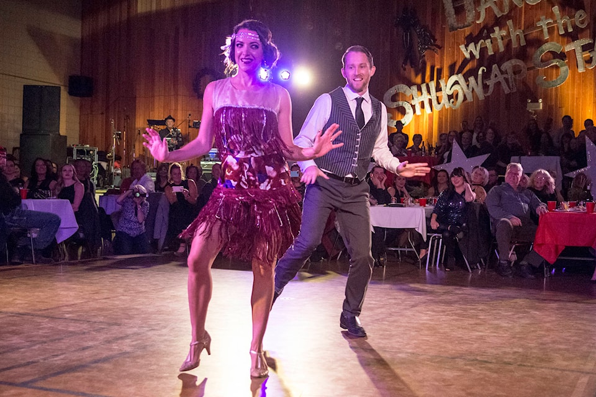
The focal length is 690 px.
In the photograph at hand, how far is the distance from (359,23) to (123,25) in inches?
230

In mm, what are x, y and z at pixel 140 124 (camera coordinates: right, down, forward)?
(-3686, -1737, 16172)

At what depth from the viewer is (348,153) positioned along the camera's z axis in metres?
3.74

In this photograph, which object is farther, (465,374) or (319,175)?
(319,175)

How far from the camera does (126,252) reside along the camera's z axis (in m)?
8.00

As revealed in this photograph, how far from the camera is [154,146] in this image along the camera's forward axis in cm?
277

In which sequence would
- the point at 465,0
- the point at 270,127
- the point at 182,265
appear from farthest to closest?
the point at 465,0 > the point at 182,265 > the point at 270,127

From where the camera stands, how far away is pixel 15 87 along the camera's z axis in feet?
50.6

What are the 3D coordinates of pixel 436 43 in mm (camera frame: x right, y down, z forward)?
(2787, -3111, 13867)

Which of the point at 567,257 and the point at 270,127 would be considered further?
the point at 567,257

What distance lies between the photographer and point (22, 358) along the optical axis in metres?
3.17

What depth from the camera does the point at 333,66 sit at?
1488cm

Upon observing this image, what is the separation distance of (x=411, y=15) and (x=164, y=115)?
5977 millimetres

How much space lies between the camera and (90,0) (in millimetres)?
17297

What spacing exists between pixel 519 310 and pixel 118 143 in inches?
516

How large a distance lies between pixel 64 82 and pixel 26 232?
10566 millimetres

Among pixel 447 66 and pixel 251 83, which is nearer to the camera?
pixel 251 83

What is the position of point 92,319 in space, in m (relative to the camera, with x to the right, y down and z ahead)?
(-1.23, 0.72, 4.14)

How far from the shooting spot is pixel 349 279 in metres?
3.78

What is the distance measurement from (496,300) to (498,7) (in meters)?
9.21

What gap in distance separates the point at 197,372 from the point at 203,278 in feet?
1.45

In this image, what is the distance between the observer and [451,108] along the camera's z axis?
13.5m

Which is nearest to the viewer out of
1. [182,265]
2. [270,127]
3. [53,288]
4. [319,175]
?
[270,127]
